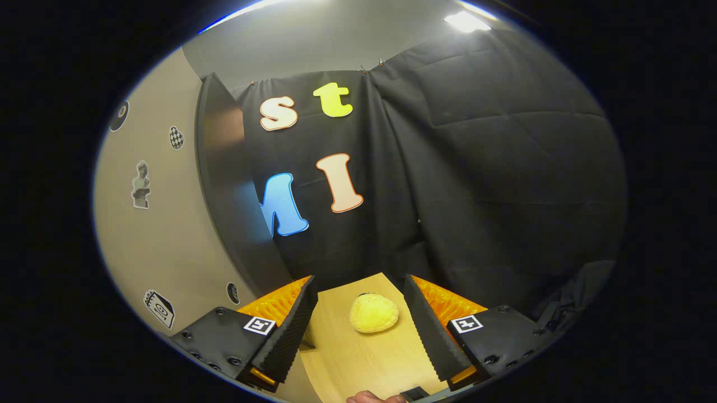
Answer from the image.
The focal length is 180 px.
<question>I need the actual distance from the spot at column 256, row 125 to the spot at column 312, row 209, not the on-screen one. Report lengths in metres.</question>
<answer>It comes to 0.552 m.</answer>
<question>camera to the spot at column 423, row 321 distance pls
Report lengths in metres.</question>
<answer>Its depth is about 0.083 m.</answer>
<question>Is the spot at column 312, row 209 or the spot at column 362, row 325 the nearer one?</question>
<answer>The spot at column 362, row 325 is closer.</answer>
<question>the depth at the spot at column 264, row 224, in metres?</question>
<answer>I'd estimate 0.533 m.</answer>
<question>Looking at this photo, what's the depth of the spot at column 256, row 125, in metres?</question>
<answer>Looks like 0.678 m.</answer>
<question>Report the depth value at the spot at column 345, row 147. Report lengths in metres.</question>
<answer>Its depth is about 0.843 m.</answer>
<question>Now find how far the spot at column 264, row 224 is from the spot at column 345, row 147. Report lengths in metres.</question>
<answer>Around 0.566 m, point to point.</answer>
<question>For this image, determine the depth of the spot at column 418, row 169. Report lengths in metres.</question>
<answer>Maybe 0.787 m.</answer>
